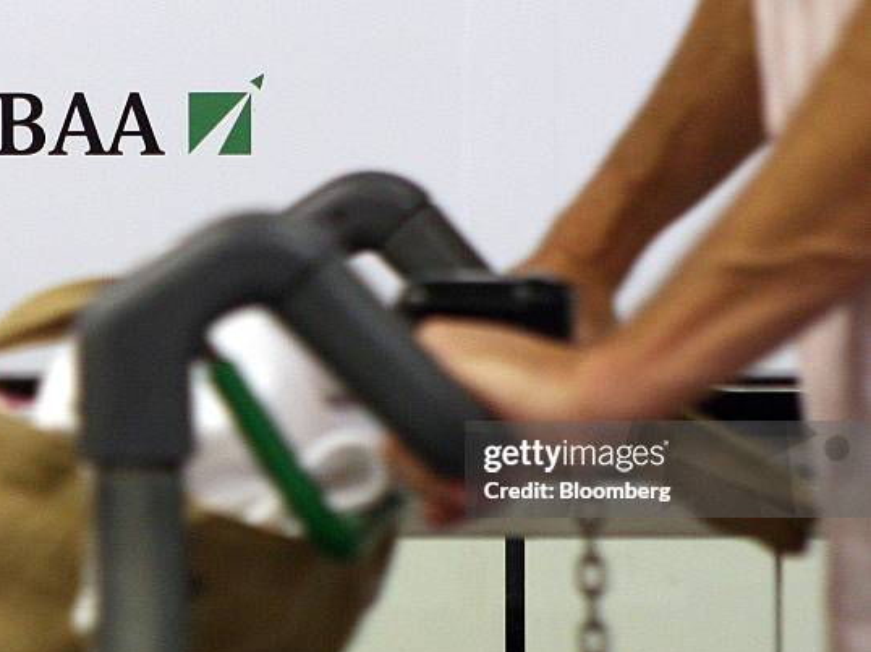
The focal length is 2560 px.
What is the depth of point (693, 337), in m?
1.134
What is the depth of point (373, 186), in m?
1.457
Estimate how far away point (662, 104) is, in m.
1.482
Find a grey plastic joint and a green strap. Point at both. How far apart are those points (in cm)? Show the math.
Grey plastic joint: pixel (175, 330), depth ≈ 111.4 cm
Green strap: pixel (285, 466), depth ≈ 115.7 cm
Difference in the image plane ≈ 7.7 cm
Depth difference = 115.7 - 111.4 = 4.3 cm
Distance = √(difference in the image plane² + depth difference²) = √(7.7² + 4.3²) = 8.8 cm
